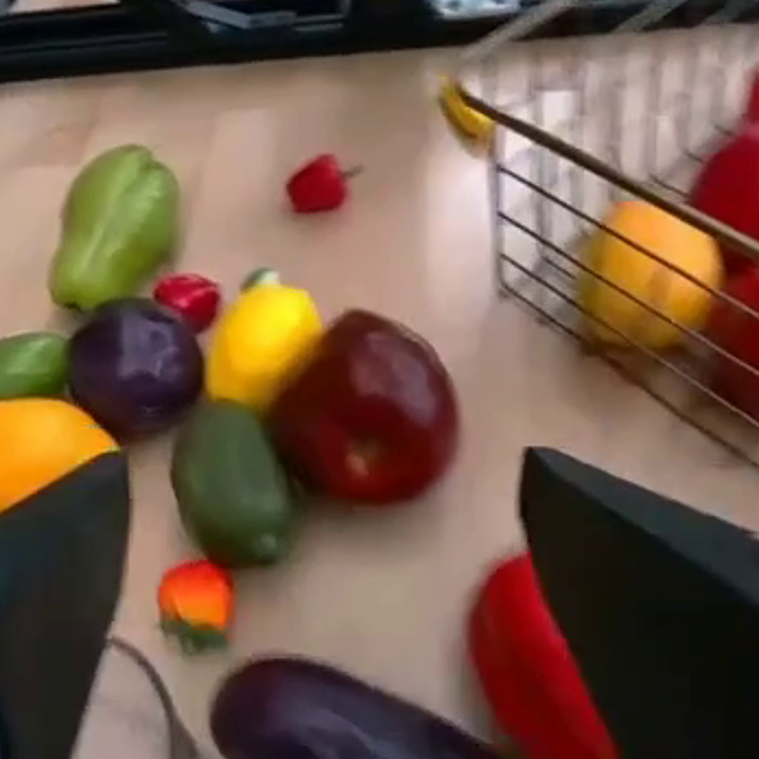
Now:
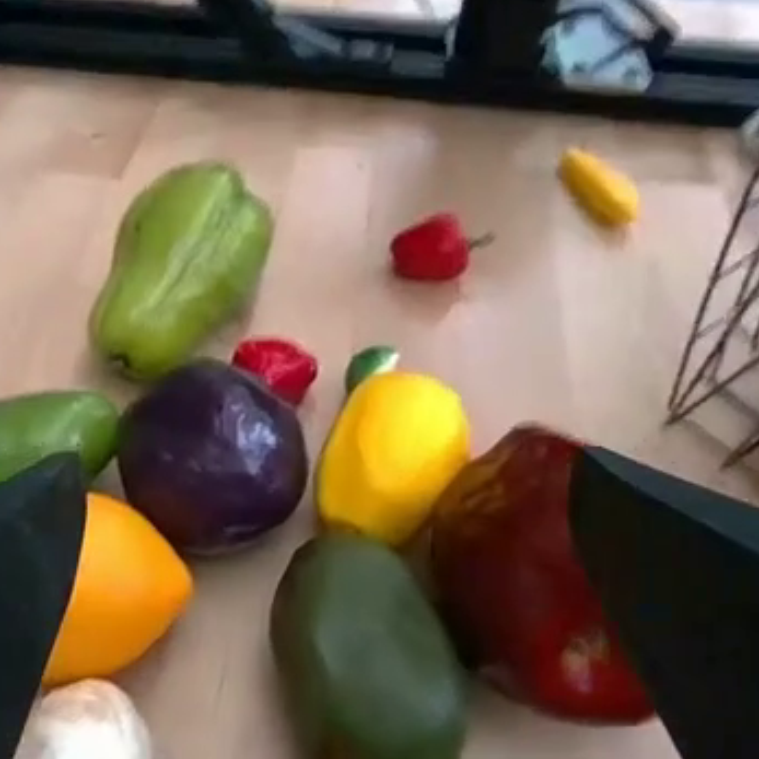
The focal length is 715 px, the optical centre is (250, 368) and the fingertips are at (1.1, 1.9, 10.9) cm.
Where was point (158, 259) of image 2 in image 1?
[87, 229]
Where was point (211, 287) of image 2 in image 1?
[129, 243]
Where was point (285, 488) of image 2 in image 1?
[184, 380]
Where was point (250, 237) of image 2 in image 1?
[156, 199]
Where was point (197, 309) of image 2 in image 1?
[123, 261]
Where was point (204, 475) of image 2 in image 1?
[120, 378]
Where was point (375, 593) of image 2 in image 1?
[230, 439]
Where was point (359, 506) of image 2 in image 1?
[230, 385]
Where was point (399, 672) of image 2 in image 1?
[242, 486]
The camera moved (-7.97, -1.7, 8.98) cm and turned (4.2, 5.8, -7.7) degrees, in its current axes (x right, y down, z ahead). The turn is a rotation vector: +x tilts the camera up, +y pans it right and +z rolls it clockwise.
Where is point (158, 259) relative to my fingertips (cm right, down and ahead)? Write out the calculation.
In image 1: (87, 229)
Lens distortion: small
With the camera's turn undone = (87, 229) rotated by (-4.2, -5.8, 7.7) degrees = (29, 254)
Parallax in x = 29 − 158 = -129 px
Pixels from centre = 29 − 250 = -221 px
Depth = (focal length × move right − pixels from centre × move ahead) ÷ parallax = (715 × (-7.97) − (-221) × 8.98) ÷ (-129) = (-5698.55 − (-1984.58)) ÷ (-129) = -3713.97 ÷ (-129) = 28.8 cm
Right of the camera = (x − centre x) × depth ÷ focal length = (158 − 250) × 28.8 ÷ 715 = -3.7 cm
Down from the camera = (y − centre y) × depth ÷ focal length = (259 − 368) × 28.8 ÷ 715 = -4.4 cm
From the fingertips = (right, down, depth) − fingertips = (-3.7, -4.4, 28.8) − (1.1, 1.9, 10.9) = (-4.8, -6.3, 17.9) cm
Is that point where the fingertips would close? no
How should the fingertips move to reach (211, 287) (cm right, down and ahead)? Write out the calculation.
In image 1: (129, 243)
Lens distortion: small
With the camera's turn undone = (129, 243) rotated by (-4.2, -5.8, 7.7) degrees = (70, 274)
Parallax in x = 70 − 211 = -141 px
Pixels from centre = 70 − 250 = -180 px
Depth = (focal length × move right − pixels from centre × move ahead) ÷ parallax = (715 × (-7.97) − (-180) × 8.98) ÷ (-141) = (-5698.55 − (-1616.4)) ÷ (-141) = -4082.15 ÷ (-141) = 29.0 cm
Right of the camera = (x − centre x) × depth ÷ focal length = (211 − 250) × 29.0 ÷ 715 = -1.6 cm
Down from the camera = (y − centre y) × depth ÷ focal length = (287 − 368) × 29.0 ÷ 715 = -3.3 cm
From the fingertips = (right, down, depth) − fingertips = (-1.6, -3.3, 29.0) − (1.1, 1.9, 10.9) = (-2.7, -5.2, 18.1) cm
Is that point where the fingertips would close? no
